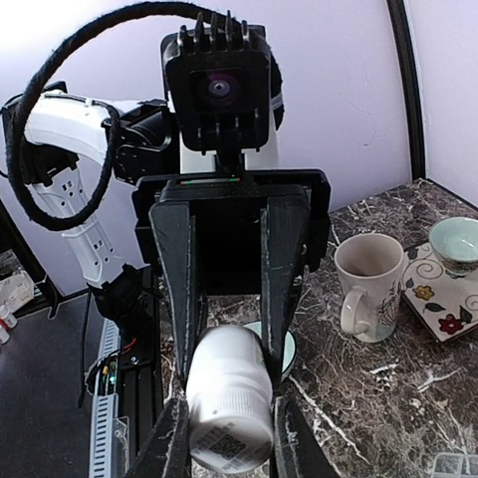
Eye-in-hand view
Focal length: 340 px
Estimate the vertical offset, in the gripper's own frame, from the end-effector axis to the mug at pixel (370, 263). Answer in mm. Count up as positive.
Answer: -135
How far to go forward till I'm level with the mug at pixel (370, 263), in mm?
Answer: 329
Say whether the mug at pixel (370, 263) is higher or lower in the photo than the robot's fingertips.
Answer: Higher
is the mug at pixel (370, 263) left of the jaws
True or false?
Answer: False
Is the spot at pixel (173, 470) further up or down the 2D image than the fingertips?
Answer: Down
